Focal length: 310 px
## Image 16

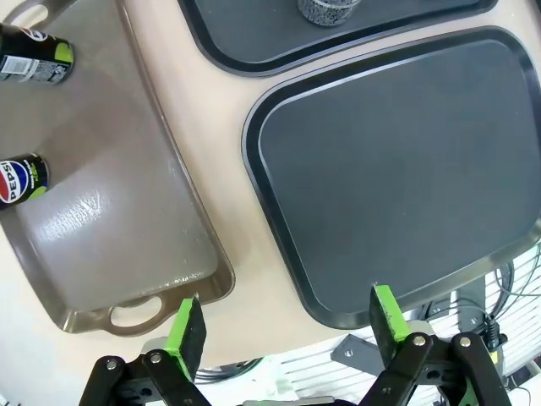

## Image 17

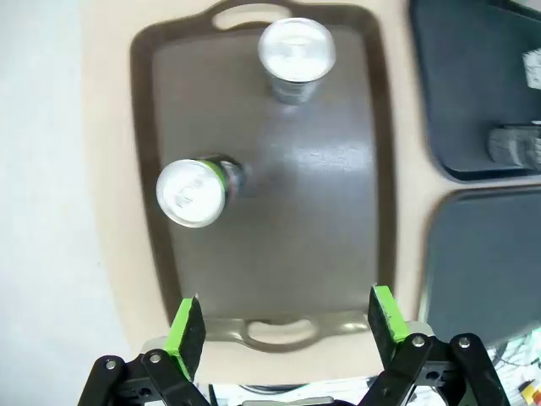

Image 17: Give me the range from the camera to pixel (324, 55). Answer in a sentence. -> Its depth is about 205 millimetres.
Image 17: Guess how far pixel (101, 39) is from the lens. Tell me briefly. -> Maybe 312 millimetres.
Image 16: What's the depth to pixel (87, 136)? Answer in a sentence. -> Its depth is about 278 millimetres.
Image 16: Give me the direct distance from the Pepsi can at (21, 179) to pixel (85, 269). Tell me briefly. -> Approximately 139 millimetres.
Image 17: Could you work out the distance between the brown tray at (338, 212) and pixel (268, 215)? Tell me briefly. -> About 81 millimetres apart.
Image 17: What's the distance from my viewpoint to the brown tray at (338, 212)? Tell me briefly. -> 349 millimetres from the camera.
